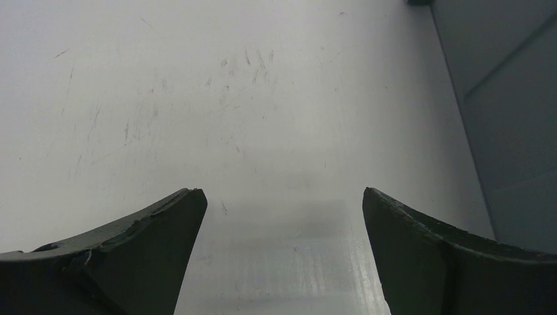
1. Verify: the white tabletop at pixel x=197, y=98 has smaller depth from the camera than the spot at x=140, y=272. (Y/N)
N
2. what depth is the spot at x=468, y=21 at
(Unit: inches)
7.9
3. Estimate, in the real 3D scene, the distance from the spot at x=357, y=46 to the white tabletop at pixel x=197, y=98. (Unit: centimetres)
13.9
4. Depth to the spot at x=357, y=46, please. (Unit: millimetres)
238
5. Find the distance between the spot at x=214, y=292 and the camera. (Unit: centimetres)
18.2
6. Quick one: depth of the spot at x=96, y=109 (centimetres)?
22.2
